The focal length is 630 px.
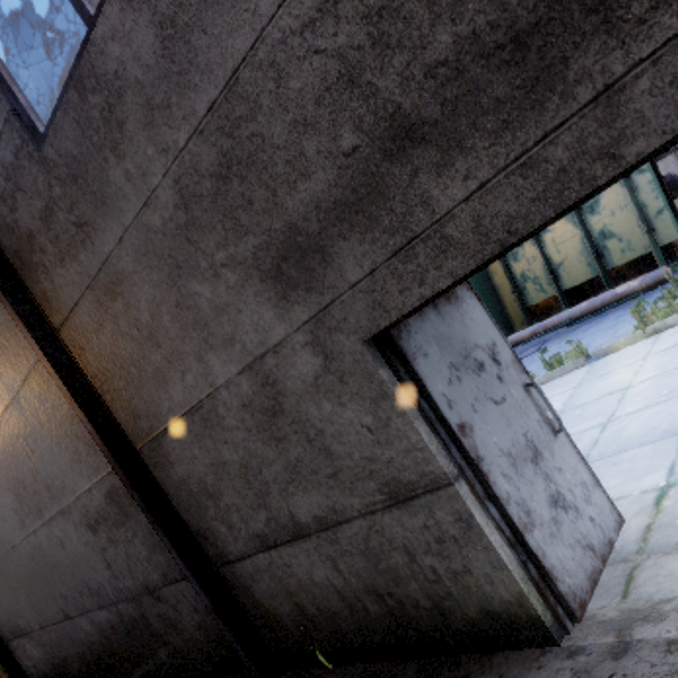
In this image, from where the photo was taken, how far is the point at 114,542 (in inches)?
258

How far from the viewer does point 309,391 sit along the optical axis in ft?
13.6

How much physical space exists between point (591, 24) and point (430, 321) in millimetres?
1946

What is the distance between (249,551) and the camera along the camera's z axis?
17.0 feet

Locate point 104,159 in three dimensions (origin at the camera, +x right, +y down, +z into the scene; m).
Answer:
(-1.68, -1.25, 4.47)

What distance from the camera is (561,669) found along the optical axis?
3.54 metres

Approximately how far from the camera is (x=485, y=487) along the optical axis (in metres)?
3.92

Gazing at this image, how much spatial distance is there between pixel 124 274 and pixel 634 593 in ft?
13.8

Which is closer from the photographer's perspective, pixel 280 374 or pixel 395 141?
pixel 395 141

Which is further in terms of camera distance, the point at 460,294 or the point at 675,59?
the point at 460,294

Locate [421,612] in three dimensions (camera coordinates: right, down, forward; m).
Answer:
(0.57, 1.95, 4.30)

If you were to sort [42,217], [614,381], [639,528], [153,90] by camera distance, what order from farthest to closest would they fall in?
[614,381] → [42,217] → [639,528] → [153,90]

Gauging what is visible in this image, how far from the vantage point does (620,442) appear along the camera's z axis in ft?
21.6

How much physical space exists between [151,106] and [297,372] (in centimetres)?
192

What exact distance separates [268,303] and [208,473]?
1.82 m

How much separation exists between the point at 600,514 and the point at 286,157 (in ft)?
10.8

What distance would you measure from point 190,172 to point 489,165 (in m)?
1.94

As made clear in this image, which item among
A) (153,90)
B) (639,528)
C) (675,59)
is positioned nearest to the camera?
(675,59)

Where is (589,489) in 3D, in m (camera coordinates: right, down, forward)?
(1.79, 1.12, 4.64)

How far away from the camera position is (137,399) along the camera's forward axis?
5.31m

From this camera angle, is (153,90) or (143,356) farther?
(143,356)

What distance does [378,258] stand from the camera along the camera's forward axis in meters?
3.55

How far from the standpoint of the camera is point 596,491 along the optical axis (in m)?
4.70
